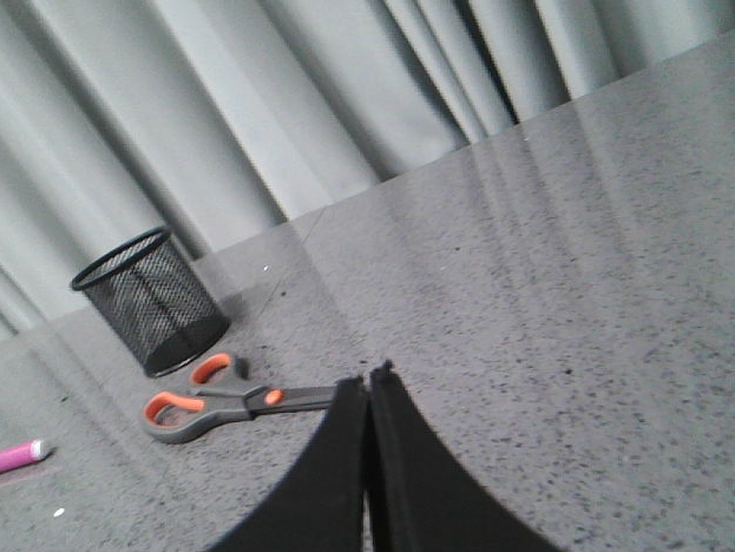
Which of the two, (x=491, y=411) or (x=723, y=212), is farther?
(x=723, y=212)

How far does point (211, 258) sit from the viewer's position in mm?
744

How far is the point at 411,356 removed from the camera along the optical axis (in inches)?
12.73

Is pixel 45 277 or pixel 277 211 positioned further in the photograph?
pixel 45 277

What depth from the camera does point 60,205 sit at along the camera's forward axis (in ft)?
2.677

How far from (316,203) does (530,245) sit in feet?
1.277

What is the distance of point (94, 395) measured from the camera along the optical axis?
0.512 meters

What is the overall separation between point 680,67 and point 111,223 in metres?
0.672

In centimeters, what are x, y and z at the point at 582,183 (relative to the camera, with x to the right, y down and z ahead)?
(15.3, -6.6, 41.2)

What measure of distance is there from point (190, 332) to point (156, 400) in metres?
0.085

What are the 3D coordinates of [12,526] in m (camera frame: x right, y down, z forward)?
(-0.226, 0.159, 0.375)

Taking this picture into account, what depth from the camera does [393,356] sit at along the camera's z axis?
0.332 m

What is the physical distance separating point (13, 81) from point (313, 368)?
566mm

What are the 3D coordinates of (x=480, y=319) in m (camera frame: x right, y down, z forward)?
(0.063, 0.024, 0.322)

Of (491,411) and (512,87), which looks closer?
(491,411)

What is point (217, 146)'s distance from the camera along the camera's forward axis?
0.716 meters

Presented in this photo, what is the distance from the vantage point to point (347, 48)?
649 mm

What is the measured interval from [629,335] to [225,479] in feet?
0.696

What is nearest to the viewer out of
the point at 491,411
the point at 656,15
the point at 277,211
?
the point at 491,411

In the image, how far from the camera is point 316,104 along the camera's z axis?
662 millimetres

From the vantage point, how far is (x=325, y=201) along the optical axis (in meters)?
0.706

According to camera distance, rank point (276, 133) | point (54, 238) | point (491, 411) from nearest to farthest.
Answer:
point (491, 411) → point (276, 133) → point (54, 238)

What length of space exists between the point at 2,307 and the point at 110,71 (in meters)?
0.450
